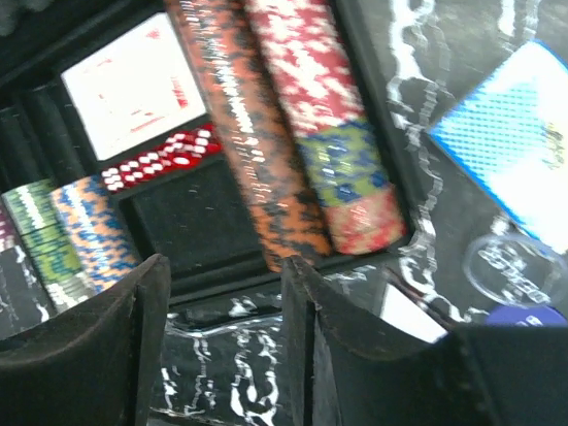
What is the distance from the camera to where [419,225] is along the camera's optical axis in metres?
0.248

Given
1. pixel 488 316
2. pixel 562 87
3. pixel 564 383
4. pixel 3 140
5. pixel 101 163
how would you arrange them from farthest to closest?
pixel 3 140 > pixel 101 163 > pixel 488 316 > pixel 562 87 > pixel 564 383

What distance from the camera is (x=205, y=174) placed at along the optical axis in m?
0.306

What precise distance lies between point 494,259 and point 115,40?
269 millimetres

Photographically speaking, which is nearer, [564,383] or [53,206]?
[564,383]

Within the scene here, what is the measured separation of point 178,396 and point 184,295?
13.3 centimetres

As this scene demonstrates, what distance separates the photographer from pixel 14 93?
0.312 metres

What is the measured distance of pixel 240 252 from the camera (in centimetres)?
31.5

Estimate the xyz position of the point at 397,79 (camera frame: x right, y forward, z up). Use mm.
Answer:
(65, 263, 77)

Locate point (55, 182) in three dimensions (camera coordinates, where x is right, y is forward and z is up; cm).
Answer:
(-17.3, 32.3, 2.3)

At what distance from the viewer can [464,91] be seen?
25.5 cm

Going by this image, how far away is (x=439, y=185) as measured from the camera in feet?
0.895

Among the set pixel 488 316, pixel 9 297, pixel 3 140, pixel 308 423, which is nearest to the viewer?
pixel 308 423

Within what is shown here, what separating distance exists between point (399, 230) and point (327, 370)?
186 mm

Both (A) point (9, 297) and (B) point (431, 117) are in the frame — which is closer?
(B) point (431, 117)

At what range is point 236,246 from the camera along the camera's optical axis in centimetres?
31.5

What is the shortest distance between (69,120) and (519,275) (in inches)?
12.67

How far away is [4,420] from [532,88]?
9.82 inches

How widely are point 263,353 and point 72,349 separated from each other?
0.947ft

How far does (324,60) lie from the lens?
0.750 ft

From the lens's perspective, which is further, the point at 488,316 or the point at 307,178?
the point at 488,316

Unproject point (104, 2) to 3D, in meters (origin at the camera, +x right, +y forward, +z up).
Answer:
(-0.108, 0.259, 0.127)

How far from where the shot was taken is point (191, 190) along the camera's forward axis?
0.313m
